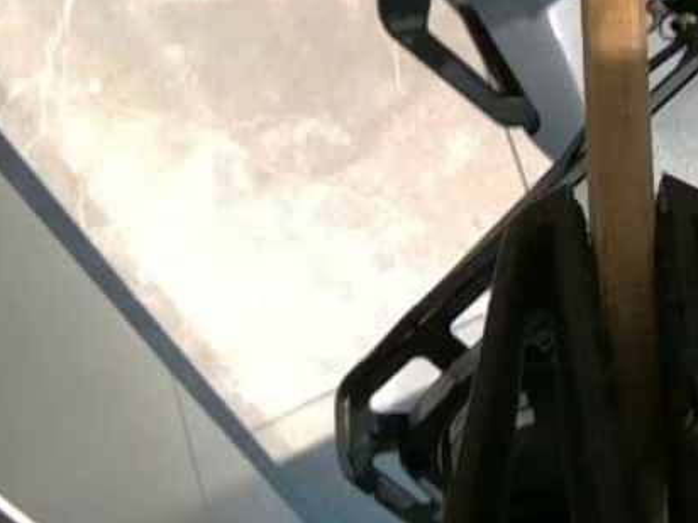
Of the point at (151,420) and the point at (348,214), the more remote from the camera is the point at (348,214).
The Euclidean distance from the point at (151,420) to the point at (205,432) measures 166 mm.
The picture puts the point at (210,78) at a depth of 996 mm.
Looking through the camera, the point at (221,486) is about 1030 mm away.
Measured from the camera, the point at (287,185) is 1100 mm away.
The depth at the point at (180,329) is 1189 mm.
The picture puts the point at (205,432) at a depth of 1078 mm.
